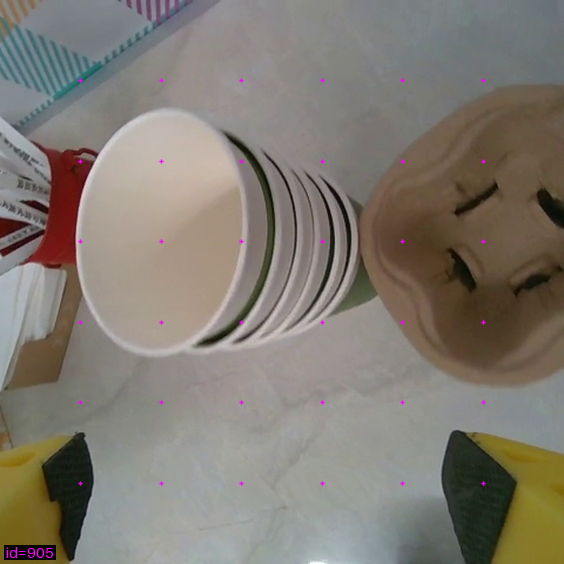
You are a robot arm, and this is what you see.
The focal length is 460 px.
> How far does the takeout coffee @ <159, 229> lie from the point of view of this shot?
About 0.20 meters
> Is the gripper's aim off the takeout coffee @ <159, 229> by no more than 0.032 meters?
No
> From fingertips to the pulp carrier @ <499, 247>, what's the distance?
About 0.18 meters
